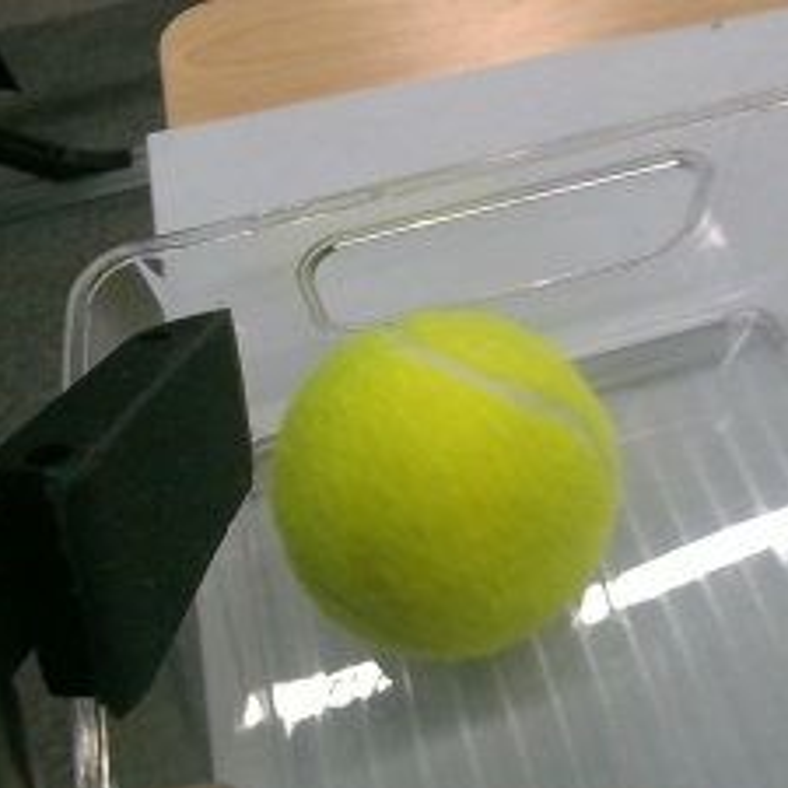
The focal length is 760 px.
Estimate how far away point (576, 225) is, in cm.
22.5
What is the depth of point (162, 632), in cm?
8.0
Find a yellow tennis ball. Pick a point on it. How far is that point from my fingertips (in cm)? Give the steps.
Where the fingertips would meet: at (534, 387), depth ≈ 10.8 cm
Yellow tennis ball: at (446, 481), depth ≈ 12.2 cm
Forward = object depth - fingertip depth = 12.2 - 10.8 = 1.4 cm
Right of the fingertips ≈ -1.3 cm
Down from the fingertips ≈ 1.4 cm
Straight-line distance = sqrt(forward^2 + right^2 + down^2) = sqrt(1.4^2 + (-1.3)^2 + 1.4^2) = 2.4 cm
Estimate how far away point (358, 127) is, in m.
0.25
